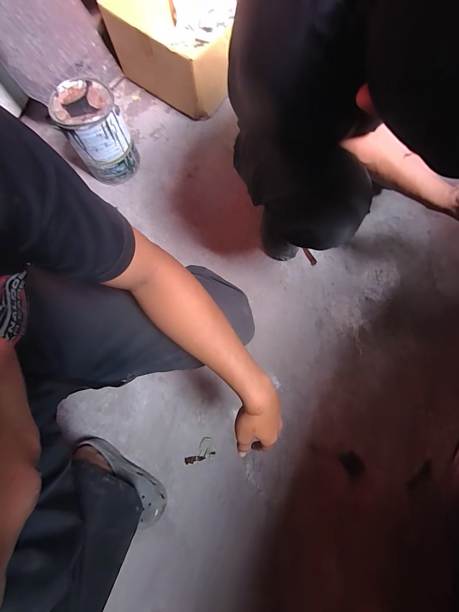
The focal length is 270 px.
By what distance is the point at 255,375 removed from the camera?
389 mm

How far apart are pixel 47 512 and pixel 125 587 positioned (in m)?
0.50

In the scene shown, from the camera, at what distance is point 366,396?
2.324 ft

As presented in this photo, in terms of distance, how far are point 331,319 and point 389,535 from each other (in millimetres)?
504

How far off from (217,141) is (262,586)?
1.19 metres

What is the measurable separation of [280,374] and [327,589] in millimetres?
458

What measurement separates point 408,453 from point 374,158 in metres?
0.68

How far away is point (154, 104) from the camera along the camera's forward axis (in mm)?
897

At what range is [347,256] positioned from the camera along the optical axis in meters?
0.79

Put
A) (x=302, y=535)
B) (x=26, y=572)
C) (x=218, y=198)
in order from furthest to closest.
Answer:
(x=218, y=198), (x=302, y=535), (x=26, y=572)

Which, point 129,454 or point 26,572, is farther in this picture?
point 129,454

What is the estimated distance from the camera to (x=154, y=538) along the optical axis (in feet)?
2.13

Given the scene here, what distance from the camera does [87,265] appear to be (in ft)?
0.87

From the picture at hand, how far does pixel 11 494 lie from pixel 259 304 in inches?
27.23

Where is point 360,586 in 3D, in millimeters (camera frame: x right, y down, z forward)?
(278, 595, 581)

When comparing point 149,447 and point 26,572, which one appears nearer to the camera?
point 26,572

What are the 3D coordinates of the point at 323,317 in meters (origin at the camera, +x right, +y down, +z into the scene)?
(0.260, 0.031, 0.756)

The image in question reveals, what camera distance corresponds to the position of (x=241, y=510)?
2.186 ft

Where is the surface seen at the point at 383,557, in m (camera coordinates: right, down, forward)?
(0.337, 0.549, 0.597)

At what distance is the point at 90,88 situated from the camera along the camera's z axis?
65.9 centimetres

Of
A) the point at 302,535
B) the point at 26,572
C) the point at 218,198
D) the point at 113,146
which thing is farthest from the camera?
the point at 218,198

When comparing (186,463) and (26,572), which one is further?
(186,463)

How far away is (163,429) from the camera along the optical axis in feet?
2.30
